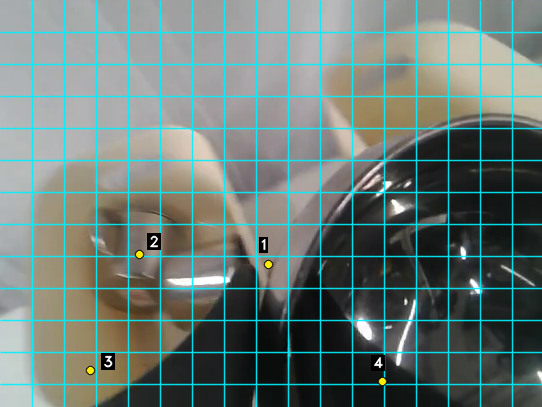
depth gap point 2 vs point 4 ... 377 millimeters.
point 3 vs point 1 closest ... Point 3.
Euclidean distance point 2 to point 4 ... 409 millimeters.
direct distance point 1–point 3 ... 201 millimeters.
